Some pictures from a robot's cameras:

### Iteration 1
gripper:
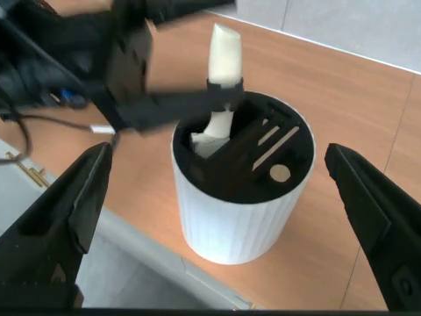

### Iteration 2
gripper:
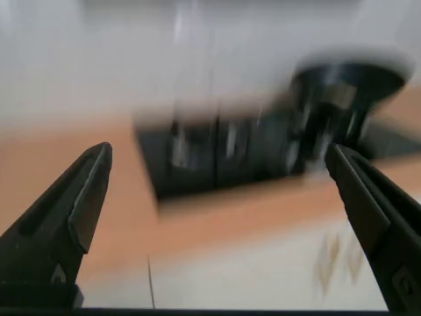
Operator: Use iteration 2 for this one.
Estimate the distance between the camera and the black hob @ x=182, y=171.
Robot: 19.9 inches.
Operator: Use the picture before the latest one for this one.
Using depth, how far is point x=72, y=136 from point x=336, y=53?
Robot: 22.9 inches.
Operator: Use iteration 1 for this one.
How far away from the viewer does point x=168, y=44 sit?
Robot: 27.9 inches.
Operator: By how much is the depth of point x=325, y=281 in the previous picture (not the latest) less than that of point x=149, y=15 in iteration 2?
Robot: 14.6 inches.
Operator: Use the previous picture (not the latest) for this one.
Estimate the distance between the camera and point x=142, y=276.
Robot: 42.9 inches.
